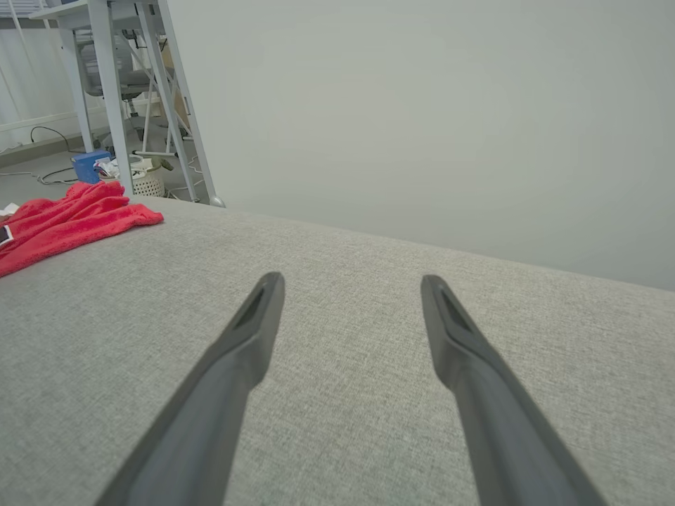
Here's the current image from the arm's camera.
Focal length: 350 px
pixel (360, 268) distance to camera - 27cm
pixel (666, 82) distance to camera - 32cm
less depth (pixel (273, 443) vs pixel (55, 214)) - pixel (273, 443)
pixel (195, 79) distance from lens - 65cm
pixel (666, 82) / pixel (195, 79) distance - 70cm
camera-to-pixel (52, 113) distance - 246cm
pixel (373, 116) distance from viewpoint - 50cm
